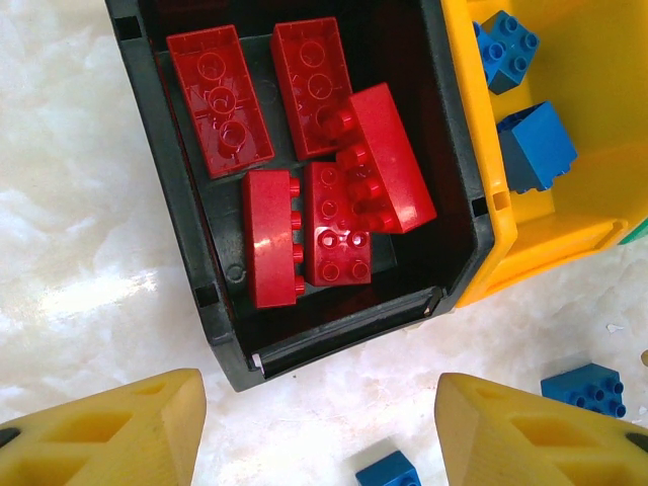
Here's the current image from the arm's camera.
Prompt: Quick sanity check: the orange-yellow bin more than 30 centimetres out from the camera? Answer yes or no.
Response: No.

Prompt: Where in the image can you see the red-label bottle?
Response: This image doesn't seem to have a red-label bottle in it.

